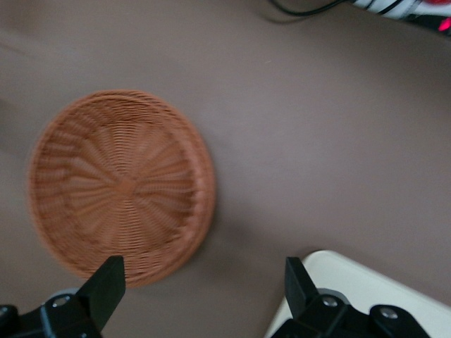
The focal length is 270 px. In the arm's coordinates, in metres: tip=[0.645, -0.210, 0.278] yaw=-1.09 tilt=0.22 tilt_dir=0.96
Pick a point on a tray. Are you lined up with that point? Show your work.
Tray: at (352, 278)
Where the gripper would land: (236, 210)
Offset right in the image ≈ 0.176 m
Offset up in the image ≈ -0.105 m
Image right, in the arm's axes = (cos(yaw), sin(yaw)) = (cos(-1.09), sin(-1.09)) = (0.462, -0.887)
Image up, in the arm's axes = (-sin(yaw), cos(yaw)) = (0.887, 0.462)
Move = offset right × image right + offset up × image up = 0.176 × (0.462, -0.887) + (-0.105) × (0.887, 0.462) = (-0.012, -0.205) m
Target = tip + move = (0.645, -0.210) + (-0.012, -0.205) = (0.633, -0.415) m
Length of the move = √((-0.012)² + (-0.205)²) = 0.205 m
Lined up (within 0.02 m)? 0.205 ≥ 0.02, so no
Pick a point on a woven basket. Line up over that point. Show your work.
Woven basket: at (120, 186)
Where the gripper would land: (236, 210)
Offset right in the image ≈ -0.189 m
Offset up in the image ≈ 0.040 m
Image right, in the arm's axes = (cos(yaw), sin(yaw)) = (cos(-1.09), sin(-1.09)) = (0.462, -0.887)
Image up, in the arm's axes = (-sin(yaw), cos(yaw)) = (0.887, 0.462)
Move = offset right × image right + offset up × image up = -0.189 × (0.462, -0.887) + 0.040 × (0.887, 0.462) = (-0.052, 0.186) m
Target = tip + move = (0.645, -0.210) + (-0.052, 0.186) = (0.593, -0.024) m
Length of the move = √((-0.052)² + 0.186²) = 0.193 m
Lined up to begin with (within 0.02 m)? 0.193 ≥ 0.02, so no
